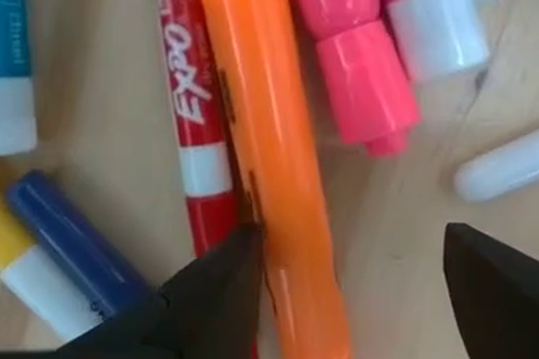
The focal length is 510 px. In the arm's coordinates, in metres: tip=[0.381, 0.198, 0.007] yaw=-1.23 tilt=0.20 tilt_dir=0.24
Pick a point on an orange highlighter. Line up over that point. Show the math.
Orange highlighter: pixel (273, 166)
Spot straight below the gripper: (344, 220)
Gap right in the picture ~ -0.017 m
Gap up in the picture ~ 0.016 m
Picture right, in the arm's axes = (cos(yaw), sin(yaw)) = (cos(-1.23), sin(-1.23)) = (0.334, -0.942)
Picture up, in the arm's axes = (-sin(yaw), cos(yaw)) = (0.942, 0.334)
Move = gap right * picture right + gap up * picture up = -0.017 * (0.334, -0.942) + 0.016 * (0.942, 0.334) = (0.009, 0.021) m
Target = tip + move = (0.381, 0.198) + (0.009, 0.021) = (0.390, 0.219) m
Distance to move = sqrt(0.009**2 + 0.021**2) = 0.023 m
Lined up already (within 0.02 m)? 0.023 >= 0.02, so no
